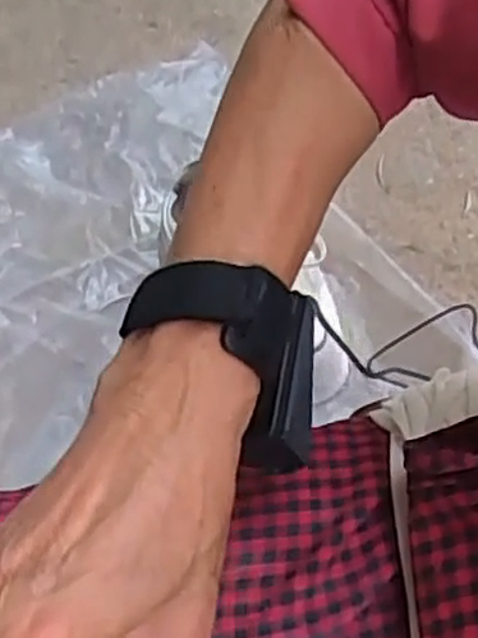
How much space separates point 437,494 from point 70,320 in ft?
1.871

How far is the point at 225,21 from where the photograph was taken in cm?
100.7

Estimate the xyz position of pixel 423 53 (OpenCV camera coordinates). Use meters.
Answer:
(0.070, -0.101, 0.322)

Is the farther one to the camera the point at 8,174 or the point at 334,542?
the point at 8,174

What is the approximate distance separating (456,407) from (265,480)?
99mm

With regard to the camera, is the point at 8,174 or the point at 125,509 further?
the point at 8,174

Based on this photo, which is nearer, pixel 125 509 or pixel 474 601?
pixel 125 509

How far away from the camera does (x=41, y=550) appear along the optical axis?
0.262 metres

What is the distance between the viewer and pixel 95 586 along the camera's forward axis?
9.91 inches

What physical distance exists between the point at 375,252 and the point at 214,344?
0.591 meters

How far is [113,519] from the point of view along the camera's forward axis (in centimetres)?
26.4

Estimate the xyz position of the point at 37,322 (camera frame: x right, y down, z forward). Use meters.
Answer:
(-0.190, 0.003, 0.852)

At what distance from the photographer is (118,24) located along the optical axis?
1014mm

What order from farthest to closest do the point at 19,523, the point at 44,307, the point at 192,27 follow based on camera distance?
the point at 192,27, the point at 44,307, the point at 19,523

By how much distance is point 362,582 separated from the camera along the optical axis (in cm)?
36.3

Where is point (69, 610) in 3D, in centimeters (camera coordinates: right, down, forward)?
(-4.6, 8.0, 24.7)

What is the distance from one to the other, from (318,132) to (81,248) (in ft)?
1.978

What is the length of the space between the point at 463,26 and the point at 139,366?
0.547ft

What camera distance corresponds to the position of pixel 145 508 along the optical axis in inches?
10.55

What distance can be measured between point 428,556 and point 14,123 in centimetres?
79.6

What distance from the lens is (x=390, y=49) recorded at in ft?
1.080

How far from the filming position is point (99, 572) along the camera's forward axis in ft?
0.834

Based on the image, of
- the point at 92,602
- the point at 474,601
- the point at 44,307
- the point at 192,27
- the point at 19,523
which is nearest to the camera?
the point at 92,602
